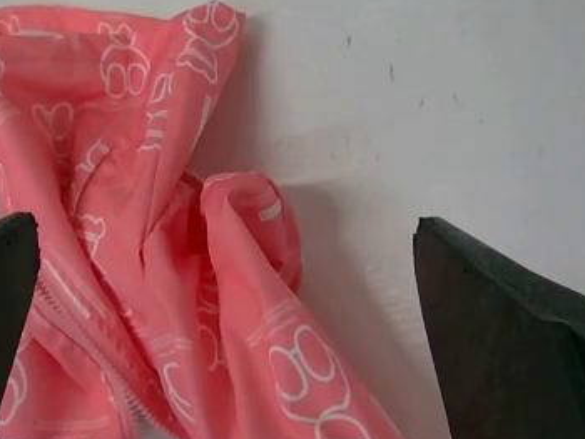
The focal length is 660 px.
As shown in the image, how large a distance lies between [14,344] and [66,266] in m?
0.231

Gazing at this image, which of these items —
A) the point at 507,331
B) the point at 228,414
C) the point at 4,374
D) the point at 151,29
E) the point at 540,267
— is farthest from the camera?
the point at 151,29

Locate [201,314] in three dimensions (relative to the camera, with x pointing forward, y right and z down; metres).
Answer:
(0.337, -0.047, 0.048)

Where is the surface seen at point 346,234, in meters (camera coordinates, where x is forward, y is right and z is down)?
(0.408, 0.032, 0.008)

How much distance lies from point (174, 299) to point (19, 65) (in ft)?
0.588

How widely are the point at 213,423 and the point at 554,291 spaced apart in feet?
0.762

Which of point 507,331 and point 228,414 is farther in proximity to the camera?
point 228,414

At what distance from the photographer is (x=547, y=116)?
382 mm

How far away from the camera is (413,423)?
37.9 centimetres

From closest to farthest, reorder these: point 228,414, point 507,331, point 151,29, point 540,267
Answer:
point 507,331, point 228,414, point 540,267, point 151,29

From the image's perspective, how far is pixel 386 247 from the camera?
1.310 feet

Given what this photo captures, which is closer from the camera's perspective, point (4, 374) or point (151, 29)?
point (4, 374)

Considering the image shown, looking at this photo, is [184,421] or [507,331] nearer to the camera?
[507,331]

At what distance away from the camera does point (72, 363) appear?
0.373m

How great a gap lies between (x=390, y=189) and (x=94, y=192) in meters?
0.176

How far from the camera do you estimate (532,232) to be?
0.375 meters

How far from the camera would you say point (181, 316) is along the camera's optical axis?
321 mm

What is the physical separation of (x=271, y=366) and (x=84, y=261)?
0.129 m

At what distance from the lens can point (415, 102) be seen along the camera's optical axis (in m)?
0.408

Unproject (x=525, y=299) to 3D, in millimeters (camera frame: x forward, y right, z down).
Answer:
(99, 34, 11)

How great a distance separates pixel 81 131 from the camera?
0.410 metres

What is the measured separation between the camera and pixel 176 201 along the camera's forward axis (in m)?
0.364

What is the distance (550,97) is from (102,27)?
32.3 centimetres
